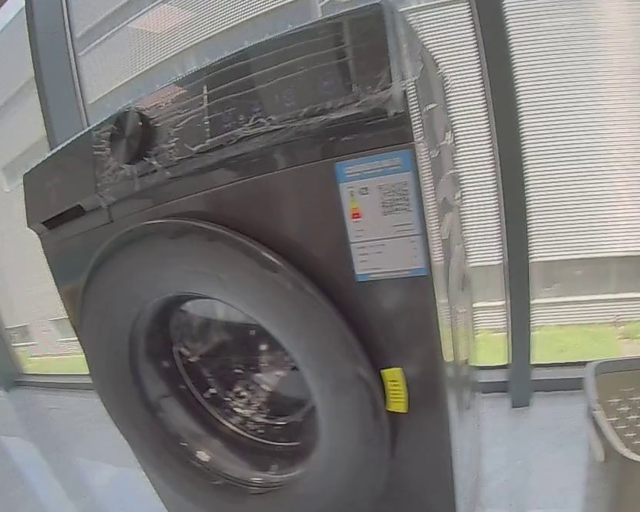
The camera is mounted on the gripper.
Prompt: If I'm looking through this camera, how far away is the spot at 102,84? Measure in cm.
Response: around 138.9cm

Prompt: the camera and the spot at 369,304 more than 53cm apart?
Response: no

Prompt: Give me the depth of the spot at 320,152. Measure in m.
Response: around 0.351m

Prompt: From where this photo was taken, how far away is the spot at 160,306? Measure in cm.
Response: around 49.9cm

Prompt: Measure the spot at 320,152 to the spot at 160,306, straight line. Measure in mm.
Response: around 295mm

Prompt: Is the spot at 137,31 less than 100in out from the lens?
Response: yes

